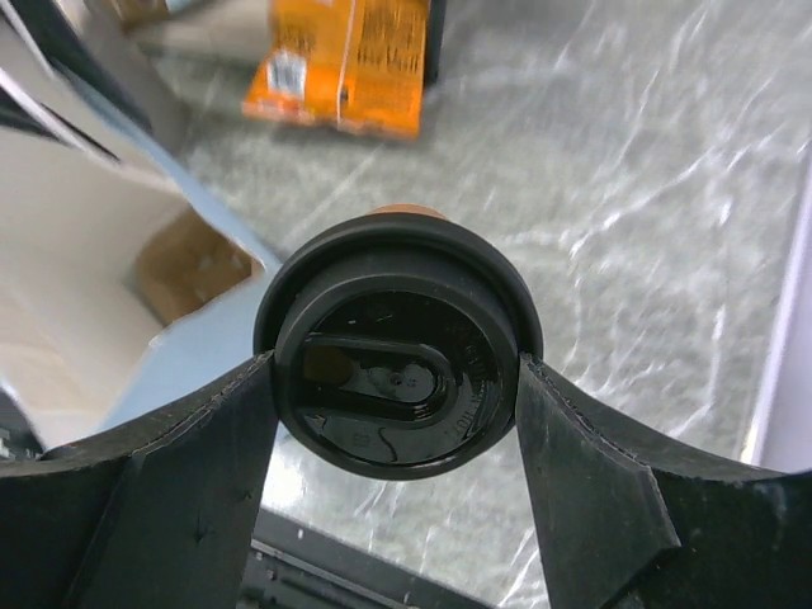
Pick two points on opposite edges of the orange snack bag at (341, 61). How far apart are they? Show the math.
Physical size ≈ 14.6 cm
Opposite edges: (268, 54), (423, 69)
Size in pixels = √((423 - 268)² + (69 - 54)²) = 156 px
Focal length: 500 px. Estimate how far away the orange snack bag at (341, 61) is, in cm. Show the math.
Depth = focal length · physical size / size in pixels = 500 · 14.6 / 156 = 46.8 cm
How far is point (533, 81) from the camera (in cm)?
51.7
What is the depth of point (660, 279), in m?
0.462
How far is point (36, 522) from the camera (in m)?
0.054
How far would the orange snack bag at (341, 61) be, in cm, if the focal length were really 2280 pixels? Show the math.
Depth = focal length · physical size / size in pixels = 2280 · 14.6 / 156 = 213.4 cm
